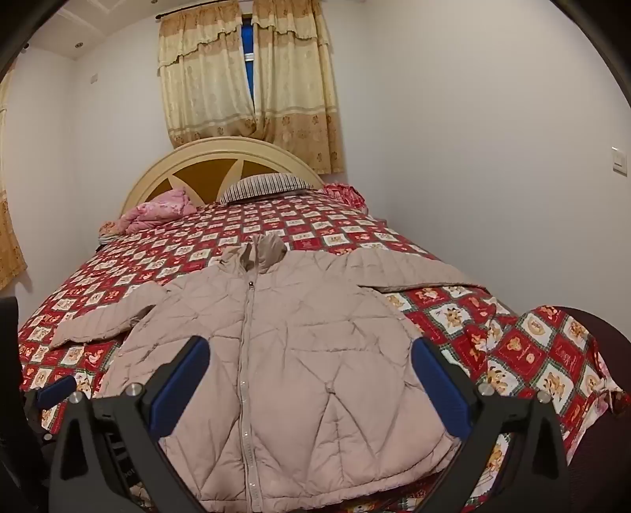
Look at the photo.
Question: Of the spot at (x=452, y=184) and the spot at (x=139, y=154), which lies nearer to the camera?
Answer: spot at (x=452, y=184)

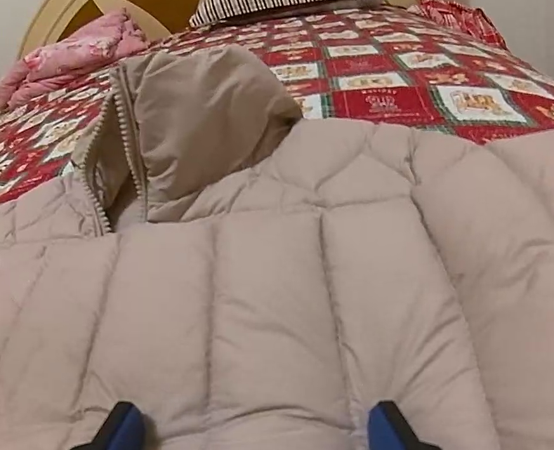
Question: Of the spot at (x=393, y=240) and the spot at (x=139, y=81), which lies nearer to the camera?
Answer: spot at (x=393, y=240)

